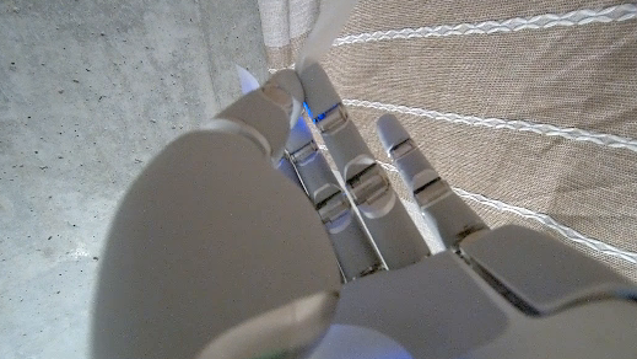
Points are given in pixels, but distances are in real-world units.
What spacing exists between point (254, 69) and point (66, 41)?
36.7cm

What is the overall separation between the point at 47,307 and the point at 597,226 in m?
1.01

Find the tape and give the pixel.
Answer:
(339, 19)

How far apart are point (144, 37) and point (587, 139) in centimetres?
75.9

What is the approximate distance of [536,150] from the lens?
1.092 feet

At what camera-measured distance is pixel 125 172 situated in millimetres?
652

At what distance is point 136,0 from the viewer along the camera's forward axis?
583mm

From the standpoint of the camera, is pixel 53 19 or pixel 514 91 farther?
pixel 53 19

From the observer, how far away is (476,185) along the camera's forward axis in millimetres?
408

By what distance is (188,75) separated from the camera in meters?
0.68

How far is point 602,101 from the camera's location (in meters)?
0.27

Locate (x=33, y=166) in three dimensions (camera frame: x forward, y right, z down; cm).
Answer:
(55.3, -53.5, -1.9)

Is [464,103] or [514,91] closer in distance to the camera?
[514,91]

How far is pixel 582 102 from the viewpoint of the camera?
288mm

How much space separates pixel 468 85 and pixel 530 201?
16.9cm

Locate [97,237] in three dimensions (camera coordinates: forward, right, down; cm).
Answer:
(65.4, -50.7, 12.7)

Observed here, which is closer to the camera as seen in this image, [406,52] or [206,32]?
[406,52]

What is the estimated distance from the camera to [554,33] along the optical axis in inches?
11.72
